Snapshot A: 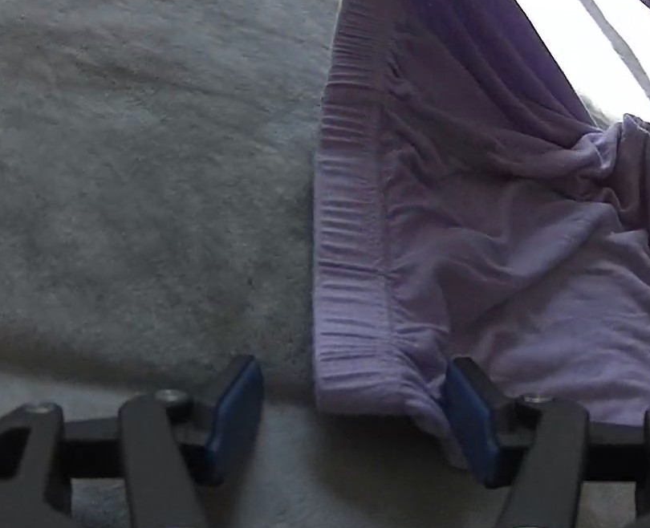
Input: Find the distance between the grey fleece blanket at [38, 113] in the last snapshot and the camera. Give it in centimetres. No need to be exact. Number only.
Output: 17
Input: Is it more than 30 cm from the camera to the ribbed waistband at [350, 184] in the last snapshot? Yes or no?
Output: No.
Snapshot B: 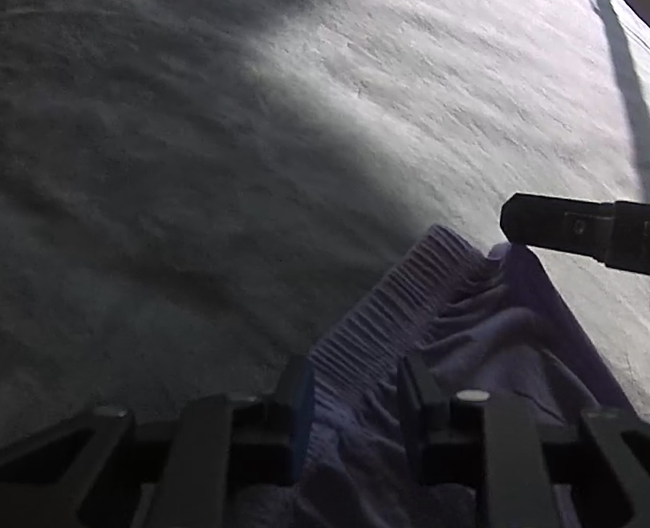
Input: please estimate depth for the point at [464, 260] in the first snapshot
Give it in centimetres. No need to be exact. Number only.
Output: 21
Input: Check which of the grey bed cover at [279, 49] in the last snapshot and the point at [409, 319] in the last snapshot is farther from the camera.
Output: grey bed cover at [279, 49] in the last snapshot
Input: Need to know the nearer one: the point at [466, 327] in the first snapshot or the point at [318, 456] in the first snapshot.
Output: point at [318, 456] in the first snapshot
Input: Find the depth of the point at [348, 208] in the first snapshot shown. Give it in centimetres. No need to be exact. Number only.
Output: 20
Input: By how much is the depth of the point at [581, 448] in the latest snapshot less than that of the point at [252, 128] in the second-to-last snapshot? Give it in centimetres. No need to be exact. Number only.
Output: 12
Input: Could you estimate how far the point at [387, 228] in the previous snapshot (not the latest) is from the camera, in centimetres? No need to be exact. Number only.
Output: 20
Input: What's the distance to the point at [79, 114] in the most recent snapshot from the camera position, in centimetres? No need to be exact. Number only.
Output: 19
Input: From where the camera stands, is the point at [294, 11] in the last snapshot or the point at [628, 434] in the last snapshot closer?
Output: point at [628, 434] in the last snapshot
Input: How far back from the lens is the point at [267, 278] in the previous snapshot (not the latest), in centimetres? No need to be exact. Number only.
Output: 18
